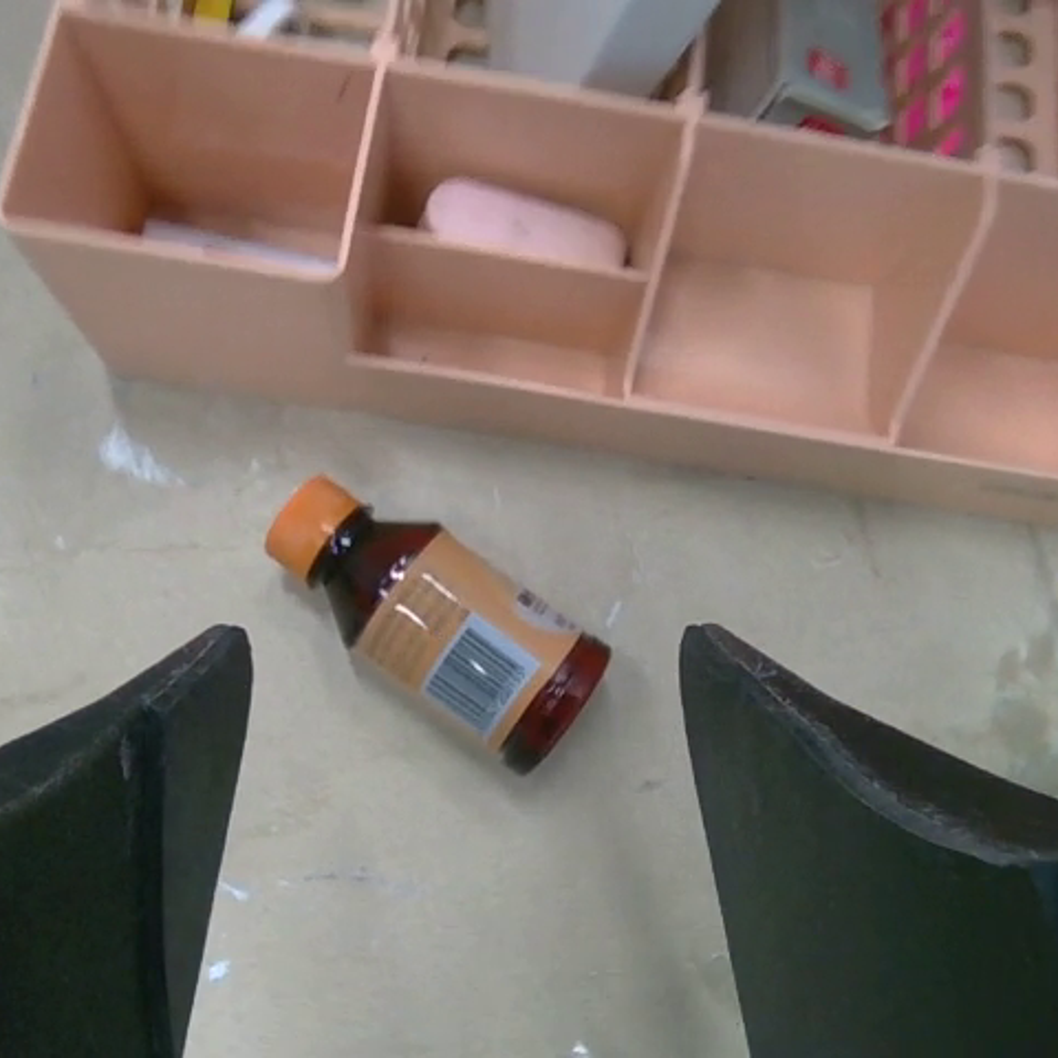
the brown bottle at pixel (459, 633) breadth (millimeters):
39
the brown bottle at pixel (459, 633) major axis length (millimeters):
97
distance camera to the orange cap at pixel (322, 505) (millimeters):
267
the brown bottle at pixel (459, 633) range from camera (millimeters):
253
